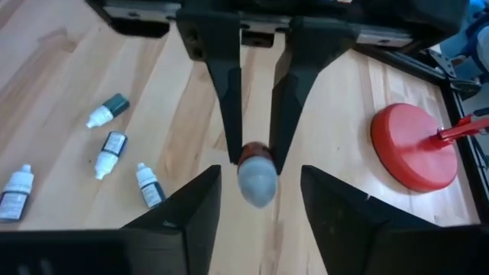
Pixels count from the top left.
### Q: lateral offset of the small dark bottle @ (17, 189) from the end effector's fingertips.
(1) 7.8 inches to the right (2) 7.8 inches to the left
2

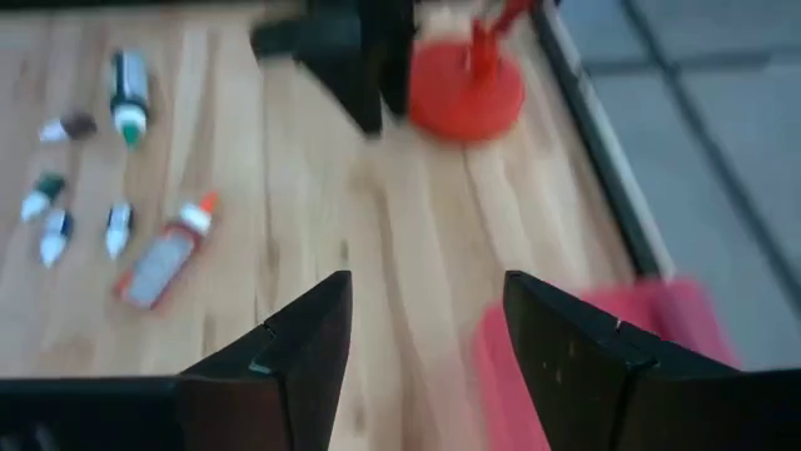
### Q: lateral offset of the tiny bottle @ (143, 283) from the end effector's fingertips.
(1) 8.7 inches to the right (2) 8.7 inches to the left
2

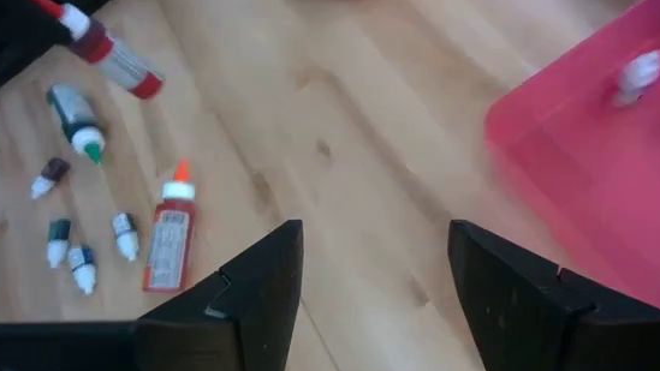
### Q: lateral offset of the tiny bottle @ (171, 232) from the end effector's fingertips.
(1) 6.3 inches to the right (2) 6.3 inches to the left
2

